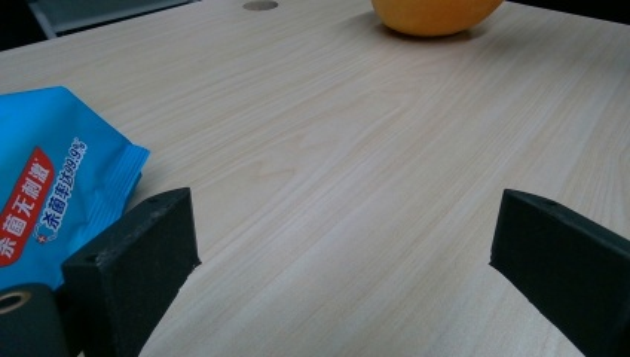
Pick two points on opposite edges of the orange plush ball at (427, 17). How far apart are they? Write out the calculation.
True size ≈ 10.5 cm
Opposite edges: (381, 17), (485, 17)
Size in the image = 485 - 381 = 104 px
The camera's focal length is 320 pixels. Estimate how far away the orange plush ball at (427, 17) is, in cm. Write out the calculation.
Distance = focal length × true size / size in the image = 320 × 10.5 / 104 = 32.3 cm
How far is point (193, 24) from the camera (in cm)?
39.8
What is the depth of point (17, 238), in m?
0.112
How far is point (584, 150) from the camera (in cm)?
21.6
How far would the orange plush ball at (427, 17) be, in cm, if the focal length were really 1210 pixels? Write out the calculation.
Distance = focal length × true size / size in the image = 1210 × 10.5 / 104 = 122.2 cm
